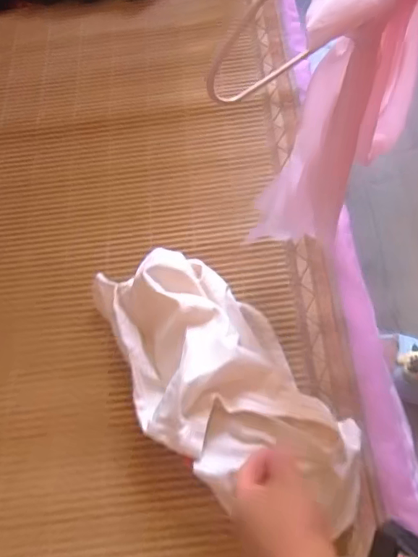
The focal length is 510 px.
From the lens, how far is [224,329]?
626 millimetres

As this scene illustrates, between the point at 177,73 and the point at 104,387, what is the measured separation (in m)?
0.488

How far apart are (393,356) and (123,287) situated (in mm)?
608

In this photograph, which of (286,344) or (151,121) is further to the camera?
(151,121)

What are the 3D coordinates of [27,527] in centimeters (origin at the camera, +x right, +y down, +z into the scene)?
(-19.5, 25.3, 64.8)

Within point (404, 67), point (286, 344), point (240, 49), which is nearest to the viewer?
point (404, 67)

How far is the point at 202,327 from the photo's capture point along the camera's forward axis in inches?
24.65

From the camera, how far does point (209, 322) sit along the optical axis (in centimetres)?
62.8

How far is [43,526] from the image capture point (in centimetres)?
64.7

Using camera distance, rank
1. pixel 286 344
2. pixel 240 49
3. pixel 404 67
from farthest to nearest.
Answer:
1. pixel 240 49
2. pixel 286 344
3. pixel 404 67

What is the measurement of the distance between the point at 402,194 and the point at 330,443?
2.562ft

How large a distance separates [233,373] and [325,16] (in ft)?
1.404

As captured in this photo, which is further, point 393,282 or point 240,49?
point 393,282

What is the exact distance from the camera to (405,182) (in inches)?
45.96

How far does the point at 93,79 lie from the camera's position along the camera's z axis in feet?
2.656

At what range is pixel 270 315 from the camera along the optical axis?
0.678 metres

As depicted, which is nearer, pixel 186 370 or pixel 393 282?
pixel 186 370

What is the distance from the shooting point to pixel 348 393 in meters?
0.643

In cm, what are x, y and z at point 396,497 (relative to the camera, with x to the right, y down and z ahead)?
(20.2, 21.8, 61.3)

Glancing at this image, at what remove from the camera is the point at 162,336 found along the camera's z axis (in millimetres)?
628

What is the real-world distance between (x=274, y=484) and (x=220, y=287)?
287 mm

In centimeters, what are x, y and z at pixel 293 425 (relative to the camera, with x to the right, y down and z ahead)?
(8.8, 13.8, 57.1)

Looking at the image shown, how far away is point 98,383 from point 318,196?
359mm
